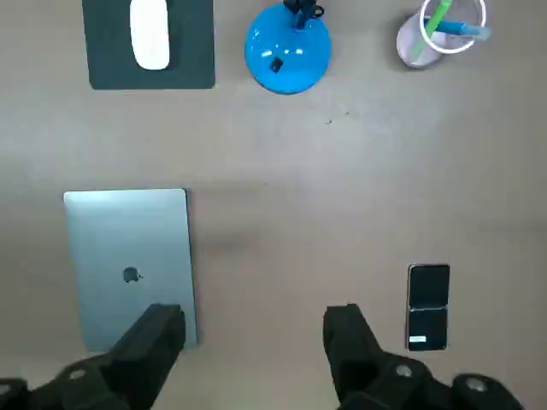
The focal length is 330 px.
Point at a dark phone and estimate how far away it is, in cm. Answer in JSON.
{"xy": [428, 307], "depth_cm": 61.0}
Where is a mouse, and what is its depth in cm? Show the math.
Pixel: (151, 33)
Edges: (130, 35), (169, 33)
Span in the image = √((169 − 130)² + (35 − 33)²) = 39 px
True span ≈ 5.9 cm
Distance = focal length × true span / span in the image = 330 × 5.9 / 39 = 49.9 cm
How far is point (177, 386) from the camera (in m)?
0.638
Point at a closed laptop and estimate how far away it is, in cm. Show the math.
Pixel: (128, 265)
Edges: (75, 274), (193, 265)
Span in the image = √((193 − 75)² + (274 − 265)²) = 118 px
True span ≈ 21.7 cm
Distance = focal length × true span / span in the image = 330 × 21.7 / 118 = 60.7 cm
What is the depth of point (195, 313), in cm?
61.2
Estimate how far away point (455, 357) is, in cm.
63.1
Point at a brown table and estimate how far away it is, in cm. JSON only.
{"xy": [342, 187], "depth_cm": 57.5}
